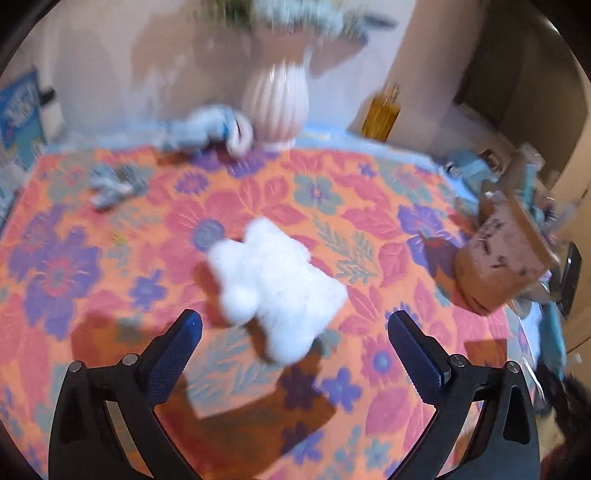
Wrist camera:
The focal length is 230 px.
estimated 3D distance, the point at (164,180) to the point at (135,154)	8.8 cm.
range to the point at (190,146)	22.4 cm.
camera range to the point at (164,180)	22.2 cm.
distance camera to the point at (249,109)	24.3 cm.
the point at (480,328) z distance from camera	18.1 cm.
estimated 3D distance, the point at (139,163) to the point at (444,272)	39.9 cm.
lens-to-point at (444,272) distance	21.9 cm.
